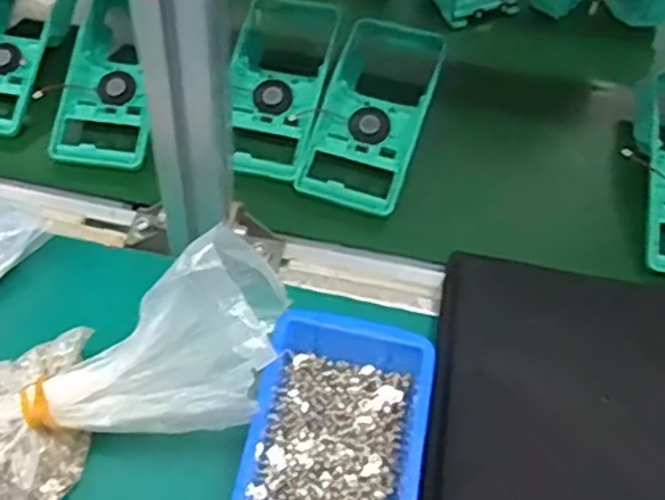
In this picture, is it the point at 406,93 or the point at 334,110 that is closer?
the point at 334,110

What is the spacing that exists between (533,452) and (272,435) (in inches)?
6.14

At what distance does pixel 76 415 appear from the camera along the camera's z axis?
42.2 cm

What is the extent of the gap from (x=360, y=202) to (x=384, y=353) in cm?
14.0

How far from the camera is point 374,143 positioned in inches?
24.33

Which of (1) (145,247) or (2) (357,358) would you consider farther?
(1) (145,247)

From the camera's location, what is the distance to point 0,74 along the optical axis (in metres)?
0.63

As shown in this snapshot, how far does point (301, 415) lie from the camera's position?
484 mm

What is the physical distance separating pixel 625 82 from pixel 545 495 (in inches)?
16.65

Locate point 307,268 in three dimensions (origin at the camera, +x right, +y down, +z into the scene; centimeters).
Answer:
(-2.0, 1.4, 56.1)

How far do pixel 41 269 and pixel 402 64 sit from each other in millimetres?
362

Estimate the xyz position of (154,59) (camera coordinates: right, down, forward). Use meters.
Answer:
(-0.096, -0.103, 0.392)

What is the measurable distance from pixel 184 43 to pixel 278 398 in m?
0.23

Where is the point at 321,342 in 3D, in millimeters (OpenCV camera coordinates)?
(-9, 61, 497)

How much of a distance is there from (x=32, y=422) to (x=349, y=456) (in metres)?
0.20

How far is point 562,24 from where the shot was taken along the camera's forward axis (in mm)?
765

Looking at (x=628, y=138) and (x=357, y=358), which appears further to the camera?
(x=628, y=138)

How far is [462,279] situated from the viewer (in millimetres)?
536

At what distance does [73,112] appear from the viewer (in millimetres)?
614

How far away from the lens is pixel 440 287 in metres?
0.56

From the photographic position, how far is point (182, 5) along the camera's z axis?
360 mm

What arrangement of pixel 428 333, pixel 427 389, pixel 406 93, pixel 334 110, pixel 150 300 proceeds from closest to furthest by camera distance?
pixel 150 300, pixel 427 389, pixel 428 333, pixel 334 110, pixel 406 93

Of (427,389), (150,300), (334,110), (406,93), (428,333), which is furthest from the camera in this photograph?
(406,93)
